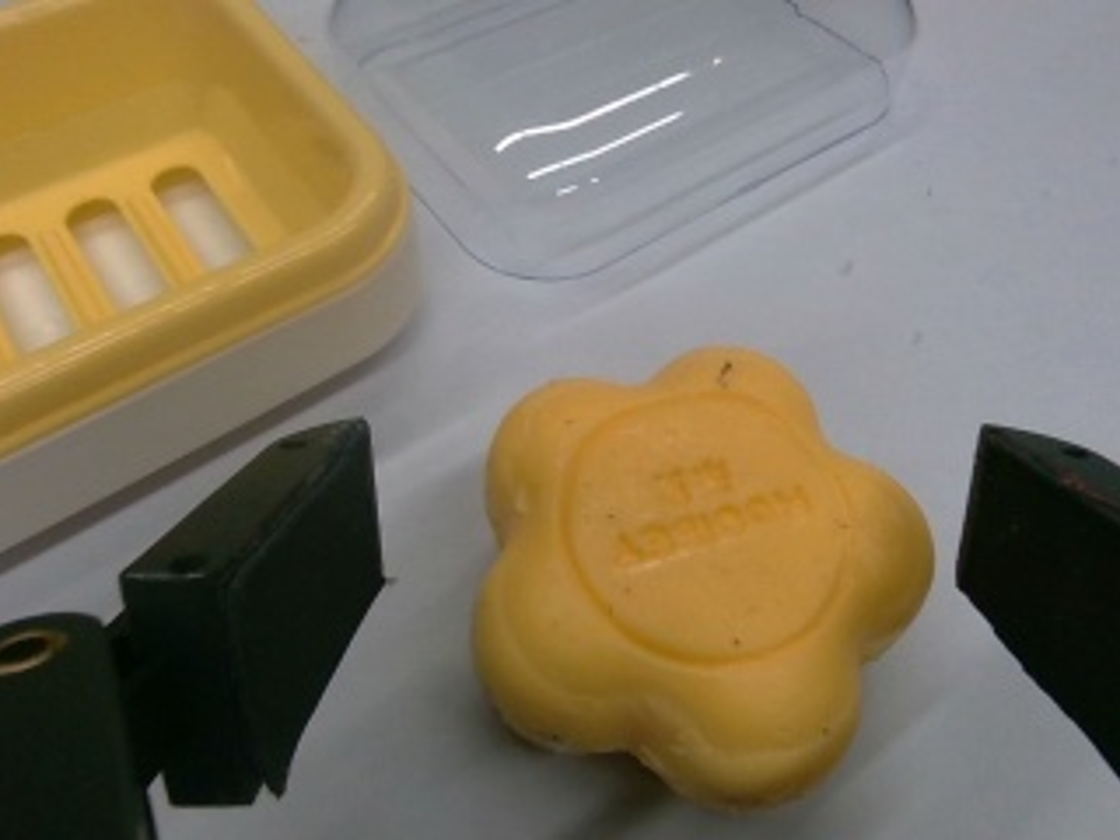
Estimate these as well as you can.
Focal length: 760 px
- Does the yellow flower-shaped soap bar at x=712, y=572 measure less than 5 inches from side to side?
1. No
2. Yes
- 2. Yes
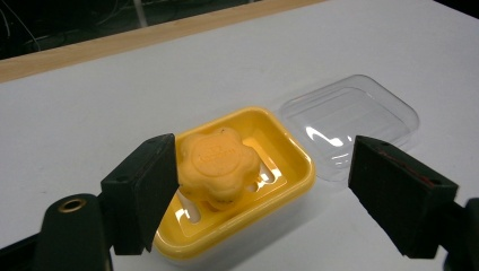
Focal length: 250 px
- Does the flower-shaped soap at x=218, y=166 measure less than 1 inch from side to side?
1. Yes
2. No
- 2. No
